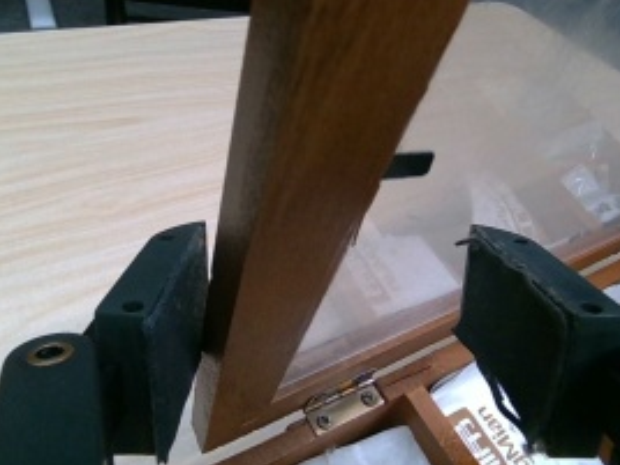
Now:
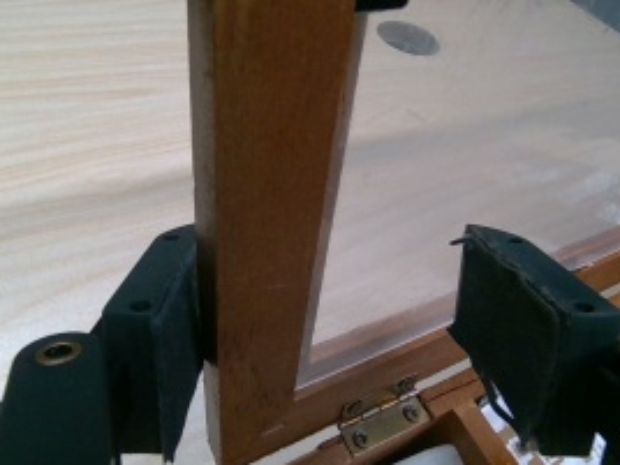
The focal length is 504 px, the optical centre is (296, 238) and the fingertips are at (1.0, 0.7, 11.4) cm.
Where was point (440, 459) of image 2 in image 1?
[396, 438]
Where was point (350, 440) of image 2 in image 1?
[314, 422]
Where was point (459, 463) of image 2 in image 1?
[412, 441]
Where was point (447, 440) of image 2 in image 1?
[402, 422]
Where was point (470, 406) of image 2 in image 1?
[419, 390]
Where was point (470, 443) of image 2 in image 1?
[420, 423]
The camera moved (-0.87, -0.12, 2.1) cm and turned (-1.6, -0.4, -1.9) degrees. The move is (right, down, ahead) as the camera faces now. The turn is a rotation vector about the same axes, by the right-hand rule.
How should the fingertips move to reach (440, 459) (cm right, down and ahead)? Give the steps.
Match in image 1: (396, 438)
Lens distortion: small
Corrected for the turn = (396, 438) rotated by (1.6, 0.4, 1.9) degrees = (392, 425)
Parallax in x = 392 − 440 = -48 px
Pixels from centre = 392 − 296 = 96 px
Depth = (focal length × move right − pixels from centre × move ahead) ÷ parallax = (504 × (-0.87) − 96 × 2.1) ÷ (-48) = (-438.48 − 201.6) ÷ (-48) = -640.08 ÷ (-48) = 13.3 cm
Right of the camera = (x − centre x) × depth ÷ focal length = (440 − 296) × 13.3 ÷ 504 = 3.8 cm
Down from the camera = (y − centre y) × depth ÷ focal length = (459 − 238) × 13.3 ÷ 504 = 5.8 cm
Offset = (right, down, depth) − fingertips = (3.8, 5.8, 13.3) − (1.0, 0.7, 11.4) = (2.8, 5.1, 1.9) cm
Between the fingers? no
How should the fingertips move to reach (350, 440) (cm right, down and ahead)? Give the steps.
Match in image 1: (314, 422)
Lens distortion: small
Corrected for the turn = (314, 422) rotated by (1.6, 0.4, 1.9) degrees = (312, 407)
Parallax in x = 312 − 350 = -38 px
Pixels from centre = 312 − 296 = 16 px
Depth = (focal length × move right − pixels from centre × move ahead) ÷ parallax = (504 × (-0.87) − 16 × 2.1) ÷ (-38) = (-438.48 − 33.6) ÷ (-38) = -472.08 ÷ (-38) = 12.4 cm
Right of the camera = (x − centre x) × depth ÷ focal length = (350 − 296) × 12.4 ÷ 504 = 1.3 cm
Down from the camera = (y − centre y) × depth ÷ focal length = (440 − 238) × 12.4 ÷ 504 = 5.0 cm
Offset = (right, down, depth) − fingertips = (1.3, 5.0, 12.4) − (1.0, 0.7, 11.4) = (0.3, 4.3, 1.0) cm
Between the fingers? no
